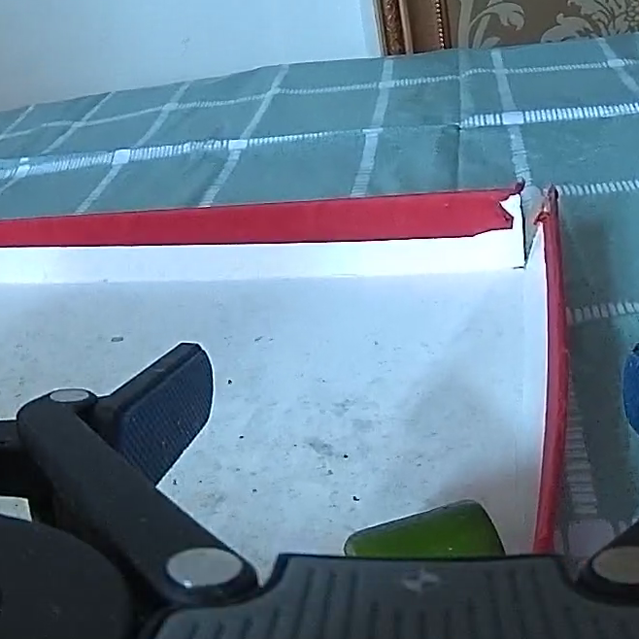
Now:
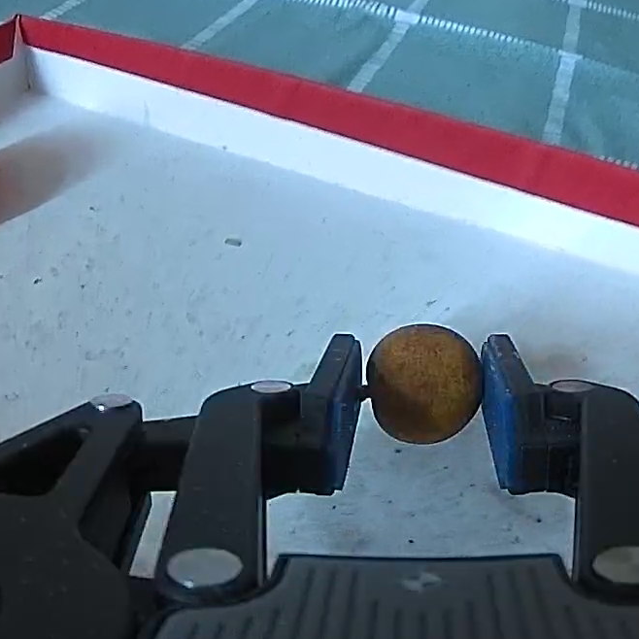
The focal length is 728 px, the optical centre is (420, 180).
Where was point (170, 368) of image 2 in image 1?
hidden
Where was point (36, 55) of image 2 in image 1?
out of view
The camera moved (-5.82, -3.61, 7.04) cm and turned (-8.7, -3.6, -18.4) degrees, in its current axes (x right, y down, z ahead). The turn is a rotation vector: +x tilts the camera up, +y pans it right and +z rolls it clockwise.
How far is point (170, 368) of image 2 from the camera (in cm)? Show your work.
Same point in image 1: hidden, so can't triangulate
Depth: about 17.8 cm
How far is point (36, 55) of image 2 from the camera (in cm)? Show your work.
Same point in image 1: out of view, so can't triangulate
Depth: about 27.4 cm
